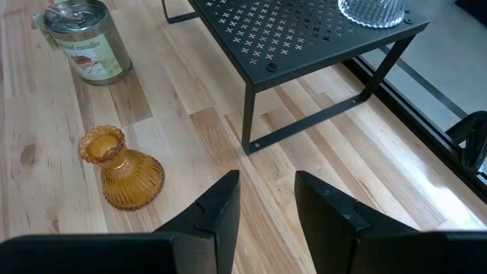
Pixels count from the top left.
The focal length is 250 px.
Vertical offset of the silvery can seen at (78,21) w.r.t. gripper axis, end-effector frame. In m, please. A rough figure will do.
About 0.08 m up.
